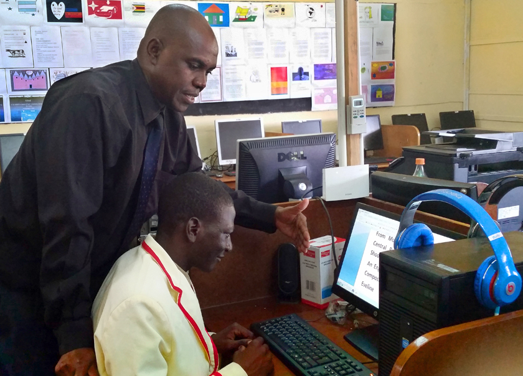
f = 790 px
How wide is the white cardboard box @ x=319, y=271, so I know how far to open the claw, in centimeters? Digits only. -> 11.2
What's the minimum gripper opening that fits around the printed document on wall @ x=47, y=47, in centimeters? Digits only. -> 18.0
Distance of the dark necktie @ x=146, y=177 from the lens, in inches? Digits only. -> 86.5
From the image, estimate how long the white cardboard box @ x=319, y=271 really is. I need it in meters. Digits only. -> 0.229
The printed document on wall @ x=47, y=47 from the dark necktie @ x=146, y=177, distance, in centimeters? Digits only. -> 297.3
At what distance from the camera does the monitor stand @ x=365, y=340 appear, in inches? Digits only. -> 87.6
